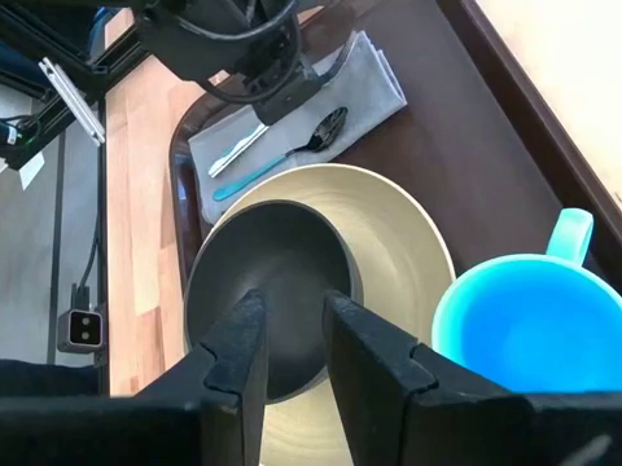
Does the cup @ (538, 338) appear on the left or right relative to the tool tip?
right
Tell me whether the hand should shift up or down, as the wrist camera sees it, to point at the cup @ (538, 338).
down
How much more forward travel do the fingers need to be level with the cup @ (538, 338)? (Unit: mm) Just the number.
119
